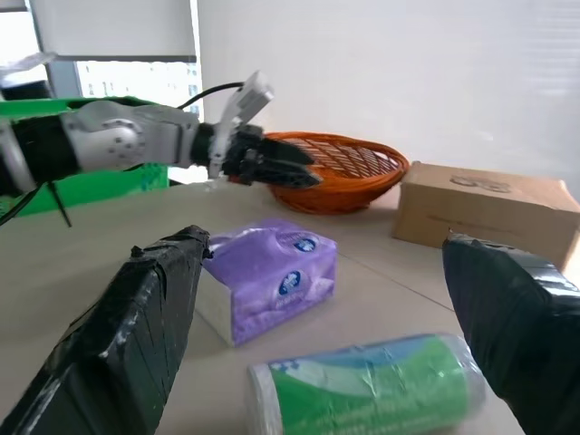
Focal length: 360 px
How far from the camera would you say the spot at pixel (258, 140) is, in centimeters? about 36 centimeters
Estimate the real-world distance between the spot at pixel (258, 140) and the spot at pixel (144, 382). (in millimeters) about 318 millimeters
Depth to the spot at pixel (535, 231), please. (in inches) about 15 inches
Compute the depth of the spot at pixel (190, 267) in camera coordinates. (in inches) about 4 inches
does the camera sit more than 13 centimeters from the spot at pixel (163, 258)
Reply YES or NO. NO
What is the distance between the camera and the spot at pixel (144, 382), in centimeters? about 6 centimeters
